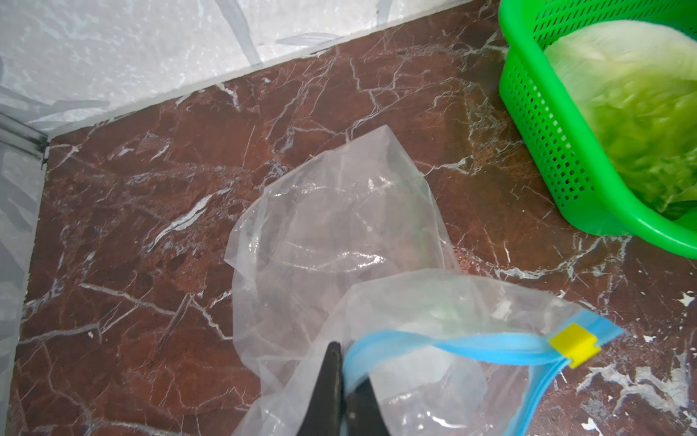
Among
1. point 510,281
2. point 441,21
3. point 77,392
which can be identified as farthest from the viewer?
point 441,21

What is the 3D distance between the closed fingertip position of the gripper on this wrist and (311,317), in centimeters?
17.1

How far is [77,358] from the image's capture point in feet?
0.906

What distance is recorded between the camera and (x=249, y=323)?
0.262 metres

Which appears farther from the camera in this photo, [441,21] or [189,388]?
[441,21]

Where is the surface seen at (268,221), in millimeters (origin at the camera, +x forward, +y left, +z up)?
(289, 93, -6)

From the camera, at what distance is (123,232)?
0.314 meters

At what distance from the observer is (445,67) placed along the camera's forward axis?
31.8 cm

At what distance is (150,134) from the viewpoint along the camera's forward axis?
1.159 ft

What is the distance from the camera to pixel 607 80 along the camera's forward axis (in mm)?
193

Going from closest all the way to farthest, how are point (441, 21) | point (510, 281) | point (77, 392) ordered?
1. point (510, 281)
2. point (77, 392)
3. point (441, 21)

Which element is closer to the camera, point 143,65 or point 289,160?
point 289,160

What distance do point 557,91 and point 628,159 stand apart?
7.0cm

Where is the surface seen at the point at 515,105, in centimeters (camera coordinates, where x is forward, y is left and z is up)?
(26.4, -18.2, 11.2)

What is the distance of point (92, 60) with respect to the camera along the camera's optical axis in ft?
1.086

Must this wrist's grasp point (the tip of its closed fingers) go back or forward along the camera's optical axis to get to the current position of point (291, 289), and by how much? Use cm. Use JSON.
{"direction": "forward", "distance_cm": 16.9}

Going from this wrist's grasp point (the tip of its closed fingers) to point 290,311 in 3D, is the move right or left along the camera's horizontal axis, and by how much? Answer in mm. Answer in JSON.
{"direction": "left", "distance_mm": 59}

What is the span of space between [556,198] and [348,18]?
1.146ft

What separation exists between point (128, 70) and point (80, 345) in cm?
34.5

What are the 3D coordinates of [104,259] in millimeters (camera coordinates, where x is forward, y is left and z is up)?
(306, 305, -51)

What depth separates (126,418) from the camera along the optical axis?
252 mm

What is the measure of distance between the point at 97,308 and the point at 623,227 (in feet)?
1.772

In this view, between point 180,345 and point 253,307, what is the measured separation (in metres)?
0.089

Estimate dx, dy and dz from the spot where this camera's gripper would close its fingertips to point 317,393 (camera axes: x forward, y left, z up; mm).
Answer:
(-26, 9, 3)

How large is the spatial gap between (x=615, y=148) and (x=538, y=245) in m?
0.098

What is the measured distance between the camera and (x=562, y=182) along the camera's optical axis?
224 mm

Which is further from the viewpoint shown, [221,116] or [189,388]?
[221,116]
